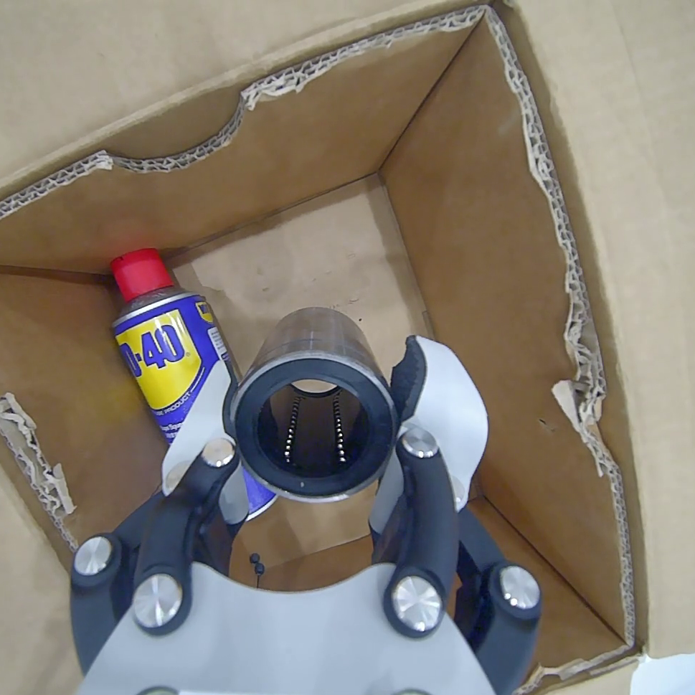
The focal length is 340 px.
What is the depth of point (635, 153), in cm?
9.9
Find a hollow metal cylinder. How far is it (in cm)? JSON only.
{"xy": [312, 409], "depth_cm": 14.0}
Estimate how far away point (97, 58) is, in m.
0.098
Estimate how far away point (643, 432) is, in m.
0.121
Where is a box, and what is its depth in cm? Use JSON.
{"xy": [382, 180], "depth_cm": 25.3}
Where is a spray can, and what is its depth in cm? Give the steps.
Pixel: (166, 330)
Edges: (124, 360), (213, 313)
Size in the image = √((213 − 124)² + (360 − 313)²) = 101 px
True size ≈ 6.4 cm
Depth = focal length × true size ÷ size in the image = 340 × 6.4 ÷ 101 = 21.5 cm
